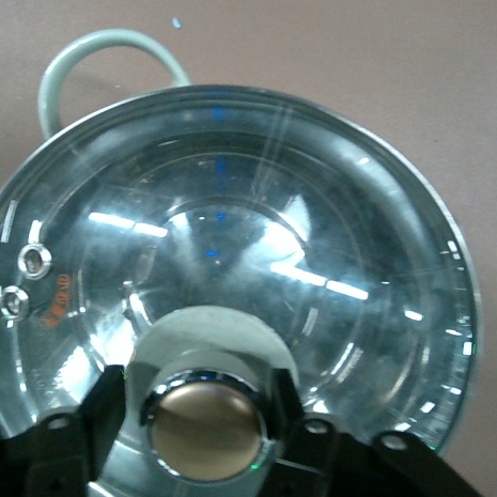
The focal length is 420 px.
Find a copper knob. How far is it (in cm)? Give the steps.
Pixel: (204, 429)
Edges: (151, 437), (261, 424)
Span in pixels = √((261 − 151)² + (437 − 424)²) = 111 px
Physical span ≈ 3.7 cm
Distance from the camera = focal length × physical span / span in pixels = 420 × 3.7 / 111 = 14.0 cm
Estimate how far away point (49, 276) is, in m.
0.201
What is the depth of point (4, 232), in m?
0.184
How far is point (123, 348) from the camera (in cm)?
22.3
